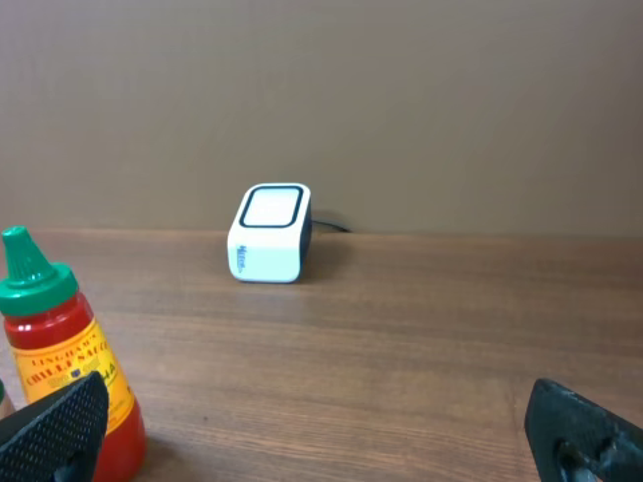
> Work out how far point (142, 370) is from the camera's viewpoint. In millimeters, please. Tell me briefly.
Along the camera's viewing axis, point (142, 370) is 395 millimeters out.
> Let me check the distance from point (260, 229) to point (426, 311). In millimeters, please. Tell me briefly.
The actual distance between point (260, 229) and point (426, 311) is close to 213 millimeters.
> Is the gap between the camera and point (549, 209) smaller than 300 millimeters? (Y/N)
N
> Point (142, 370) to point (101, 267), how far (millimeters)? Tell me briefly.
In the real scene, point (142, 370) and point (101, 267) are separated by 264 millimeters, point to point.
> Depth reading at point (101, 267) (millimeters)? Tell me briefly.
Point (101, 267) has a depth from the camera of 601 millimeters.
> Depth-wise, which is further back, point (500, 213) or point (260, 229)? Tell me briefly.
Comparing point (500, 213) with point (260, 229), the object at greater depth is point (500, 213).
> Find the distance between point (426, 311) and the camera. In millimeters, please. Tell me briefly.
From the lens, point (426, 311) is about 452 millimeters away.
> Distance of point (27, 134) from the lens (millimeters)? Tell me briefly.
The range from the camera to point (27, 134) is 691 millimeters.
